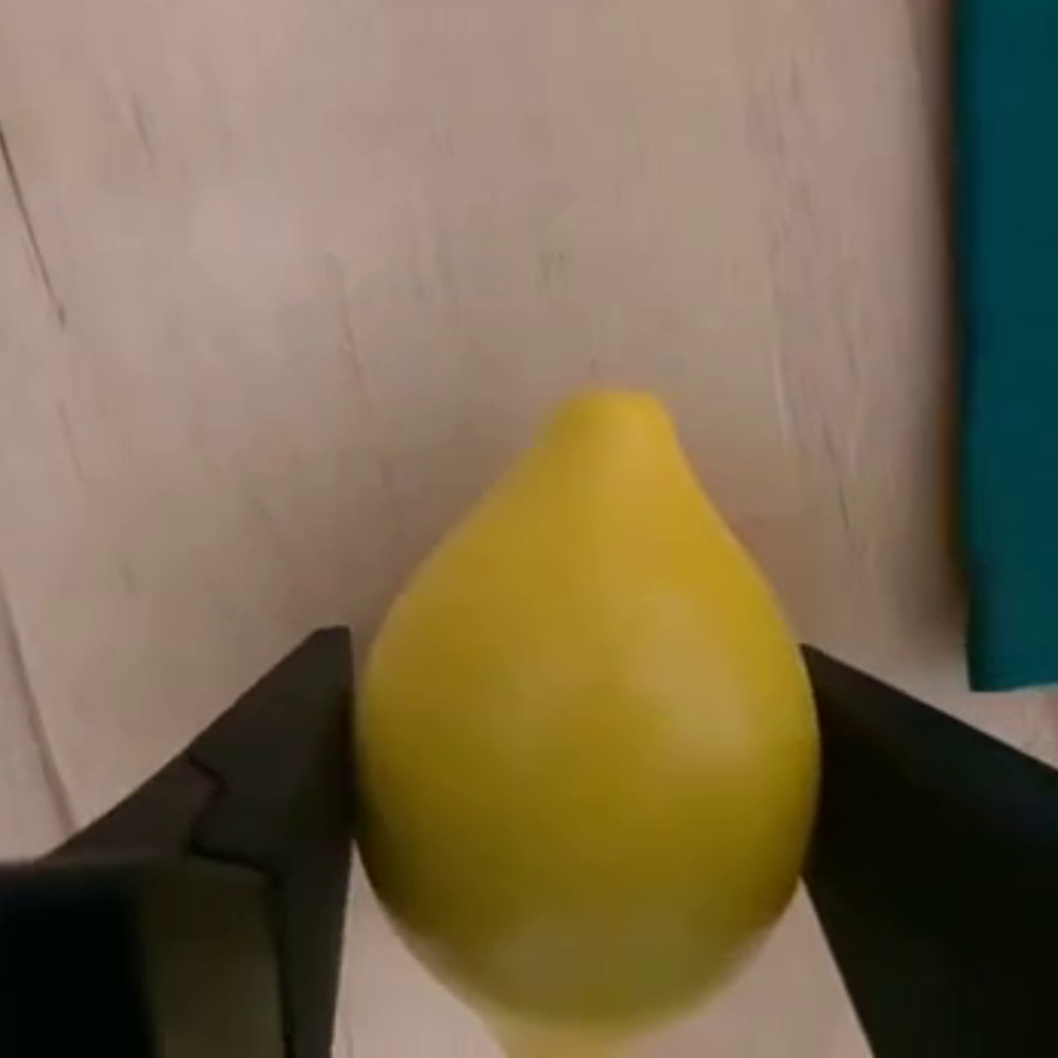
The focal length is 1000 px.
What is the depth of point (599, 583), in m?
0.084
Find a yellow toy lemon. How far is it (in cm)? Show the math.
Pixel: (586, 739)
Opposite edges: (451, 533), (716, 982)
Apparent size = sqrt((716 - 451)**2 + (982 - 533)**2) = 521 px
Actual size ~ 4.6 cm
Depth = focal length * actual size / apparent size = 1000 * 4.6 / 521 = 8.8 cm
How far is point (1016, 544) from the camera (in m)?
0.112
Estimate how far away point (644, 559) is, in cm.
8.5
